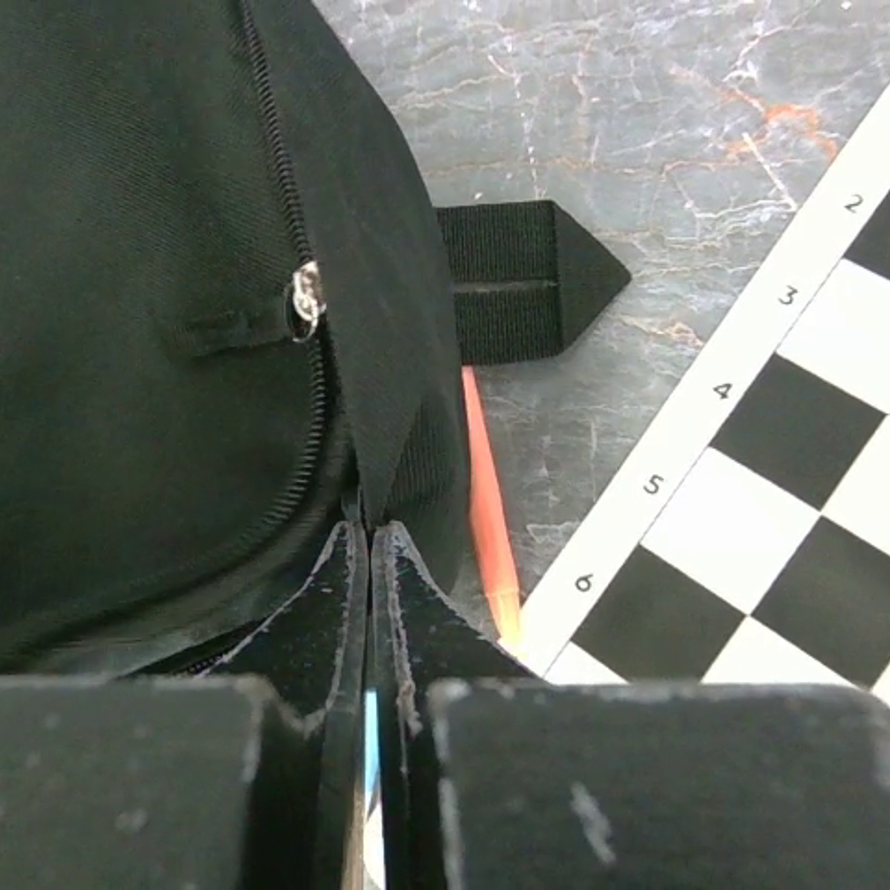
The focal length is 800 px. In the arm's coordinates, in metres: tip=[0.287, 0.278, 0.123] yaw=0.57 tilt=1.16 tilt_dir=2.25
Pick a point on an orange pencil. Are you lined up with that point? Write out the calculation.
Orange pencil: pixel (492, 501)
Where the gripper would land, going straight down: (461, 590)
Gap right in the image ~ 0.011 m
Gap up in the image ~ 0.028 m
Image right, in the arm's axes = (cos(yaw), sin(yaw)) = (cos(0.57), sin(0.57)) = (0.842, 0.540)
Image up, in the arm's axes = (-sin(yaw), cos(yaw)) = (-0.540, 0.842)
Move = gap right * image right + gap up * image up = 0.011 * (0.842, 0.540) + 0.028 * (-0.540, 0.842) = (-0.006, 0.030) m
Goal = tip + move = (0.287, 0.278) + (-0.006, 0.030) = (0.281, 0.308) m
Length of the move = sqrt((-0.006)**2 + 0.030**2) = 0.031 m
Lined up (within 0.02 m)? 0.031 >= 0.02, so no
